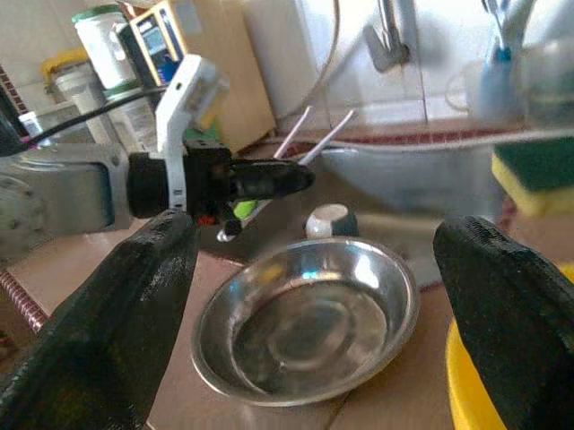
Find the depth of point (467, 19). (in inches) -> Somewhere near 18.9 in.
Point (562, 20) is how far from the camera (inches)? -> Looks like 16.6 in.
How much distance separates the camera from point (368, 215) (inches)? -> Roughly 24.7 in.
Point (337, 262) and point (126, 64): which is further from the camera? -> It would be point (126, 64).
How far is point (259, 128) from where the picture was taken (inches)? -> It's roughly 28.4 in from the lens.
